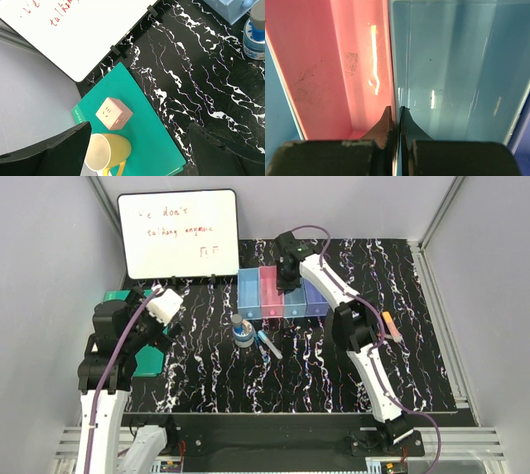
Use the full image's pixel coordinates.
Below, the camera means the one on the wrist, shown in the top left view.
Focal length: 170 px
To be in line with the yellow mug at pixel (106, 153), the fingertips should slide 80 mm to the left.
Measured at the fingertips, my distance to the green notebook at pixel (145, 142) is 292 mm.
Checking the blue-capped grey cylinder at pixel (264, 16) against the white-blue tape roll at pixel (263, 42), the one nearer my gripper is the blue-capped grey cylinder.
